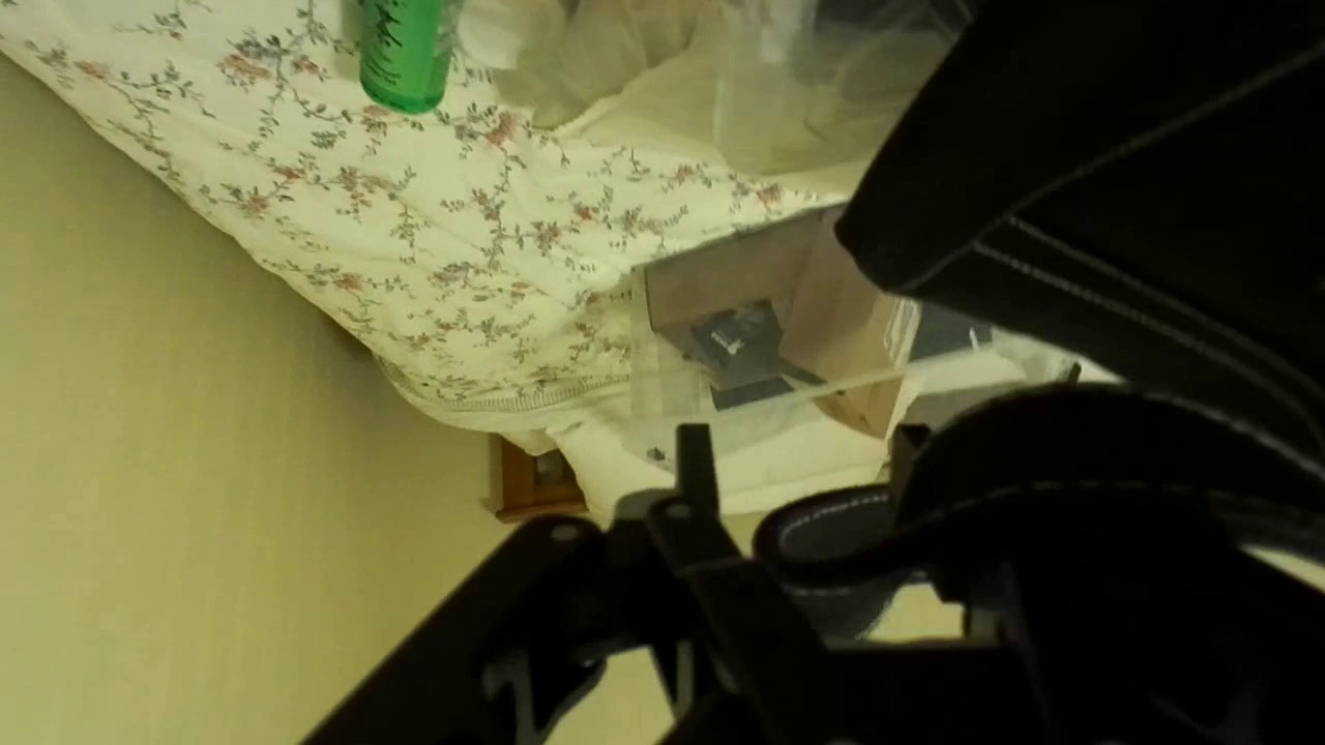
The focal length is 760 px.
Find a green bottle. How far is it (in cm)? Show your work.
Location: (407, 51)
Endpoints: (360, 57), (451, 57)
Size in the image = 451 - 360 = 91 px
Physical size ≈ 7.0 cm
Distance from the camera = focal length × physical size / size in the image = 760 × 7.0 / 91 = 58.5 cm
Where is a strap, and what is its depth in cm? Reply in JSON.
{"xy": [1036, 498], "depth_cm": 12.4}
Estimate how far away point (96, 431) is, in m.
0.815
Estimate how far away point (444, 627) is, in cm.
9.7
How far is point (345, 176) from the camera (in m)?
0.763
